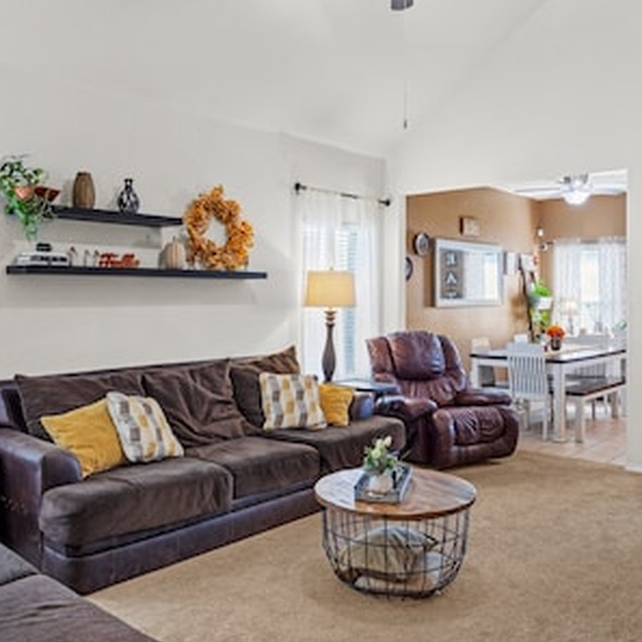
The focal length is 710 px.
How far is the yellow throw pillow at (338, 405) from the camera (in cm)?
487.9
